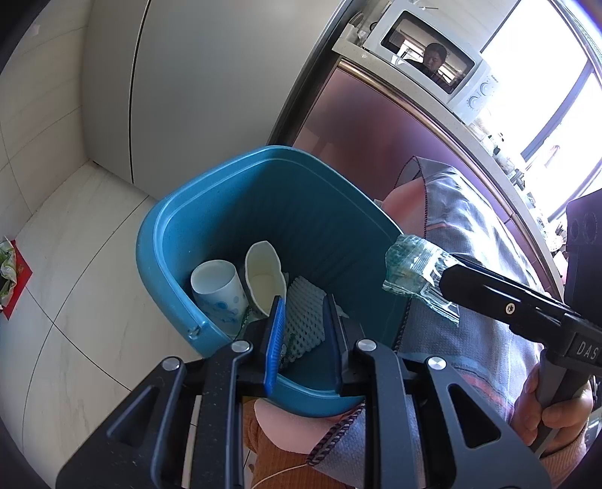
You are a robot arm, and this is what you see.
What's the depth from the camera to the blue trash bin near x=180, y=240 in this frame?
17.3 cm.
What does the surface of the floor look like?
It has pale tiles with faint veining and dark lines between them.
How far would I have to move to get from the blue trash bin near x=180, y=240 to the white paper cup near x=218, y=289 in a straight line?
6.9 cm.
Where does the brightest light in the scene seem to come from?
It comes from the window at the upper right, which looks washed out.
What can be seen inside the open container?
Two cups and some crumpled, textured pale material
